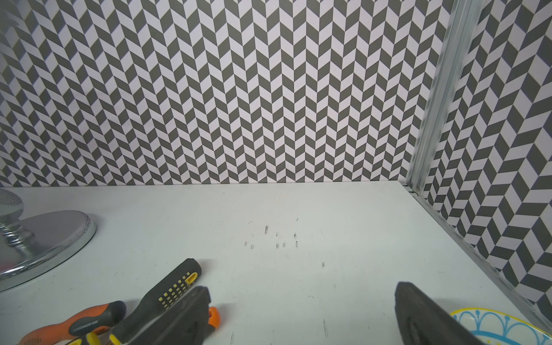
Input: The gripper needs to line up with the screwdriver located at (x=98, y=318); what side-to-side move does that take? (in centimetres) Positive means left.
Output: 20.0
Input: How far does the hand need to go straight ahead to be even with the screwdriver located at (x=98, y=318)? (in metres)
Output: 0.055
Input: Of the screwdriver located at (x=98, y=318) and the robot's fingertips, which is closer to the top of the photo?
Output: the robot's fingertips
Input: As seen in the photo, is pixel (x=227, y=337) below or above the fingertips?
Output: below
